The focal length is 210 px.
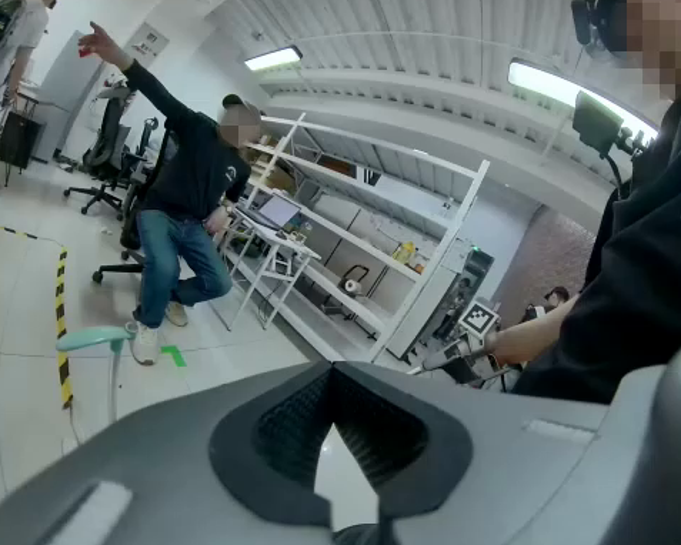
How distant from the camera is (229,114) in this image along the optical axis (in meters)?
0.79

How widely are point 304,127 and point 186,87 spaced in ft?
7.51

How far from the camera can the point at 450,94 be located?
5.485ft

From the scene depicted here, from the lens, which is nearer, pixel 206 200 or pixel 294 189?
pixel 206 200

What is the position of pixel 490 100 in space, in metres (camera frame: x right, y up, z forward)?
(1.448, 1.596, 1.472)

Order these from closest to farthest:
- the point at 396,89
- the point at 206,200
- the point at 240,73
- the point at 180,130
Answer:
the point at 180,130 < the point at 206,200 < the point at 396,89 < the point at 240,73

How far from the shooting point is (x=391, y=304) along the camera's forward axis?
3178 mm

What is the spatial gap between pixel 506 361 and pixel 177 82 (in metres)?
4.47

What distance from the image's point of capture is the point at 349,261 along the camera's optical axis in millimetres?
3555

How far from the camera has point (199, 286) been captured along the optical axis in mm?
996

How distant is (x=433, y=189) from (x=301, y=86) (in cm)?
312.9

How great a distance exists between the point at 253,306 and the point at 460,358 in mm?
1846

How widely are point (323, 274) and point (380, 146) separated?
4.183 ft

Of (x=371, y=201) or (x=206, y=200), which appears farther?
(x=371, y=201)

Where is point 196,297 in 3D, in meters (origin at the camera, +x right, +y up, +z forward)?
(-0.778, -0.143, 1.027)

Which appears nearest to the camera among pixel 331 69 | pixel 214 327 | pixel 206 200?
pixel 206 200

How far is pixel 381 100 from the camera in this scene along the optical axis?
2.49m

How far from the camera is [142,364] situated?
2.394 ft

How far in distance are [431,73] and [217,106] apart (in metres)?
3.42

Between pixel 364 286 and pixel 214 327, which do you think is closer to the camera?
pixel 214 327

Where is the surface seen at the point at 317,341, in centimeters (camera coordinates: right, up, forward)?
(-17.4, -54.3, 164.1)

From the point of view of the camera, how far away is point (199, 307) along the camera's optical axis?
138.6cm

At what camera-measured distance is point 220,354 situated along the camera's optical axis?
45.09 inches
